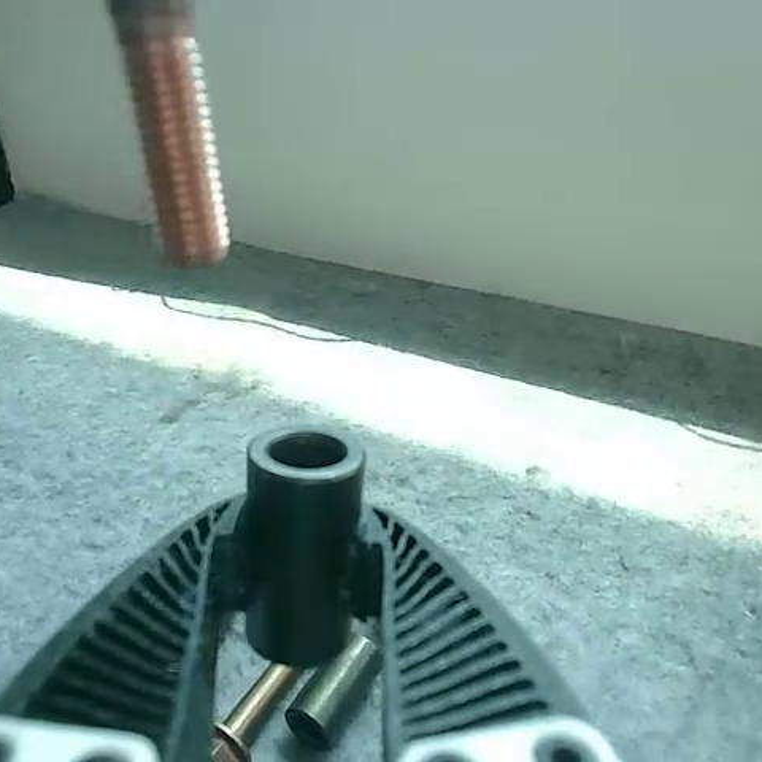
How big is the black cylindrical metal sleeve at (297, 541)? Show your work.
True span ~ 3.9 cm
Endpoints: (287, 662), (307, 430)
Apparent span = sqrt((307 - 287)**2 + (662 - 430)**2) = 233 px
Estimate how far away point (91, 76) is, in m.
0.611
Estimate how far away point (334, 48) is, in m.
0.483
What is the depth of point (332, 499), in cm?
10.9
